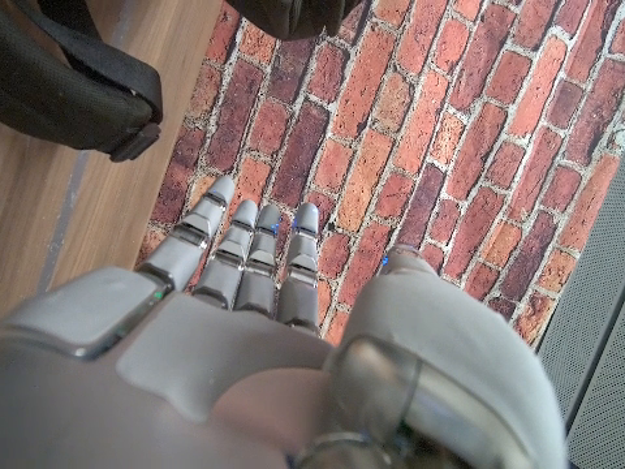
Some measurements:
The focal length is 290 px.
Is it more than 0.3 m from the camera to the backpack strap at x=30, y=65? No.
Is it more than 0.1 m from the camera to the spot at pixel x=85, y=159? Yes.
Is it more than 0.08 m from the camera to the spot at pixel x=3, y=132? Yes.
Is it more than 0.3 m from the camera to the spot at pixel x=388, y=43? Yes.
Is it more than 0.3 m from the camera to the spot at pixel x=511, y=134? Yes.
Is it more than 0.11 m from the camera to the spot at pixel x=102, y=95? Yes.
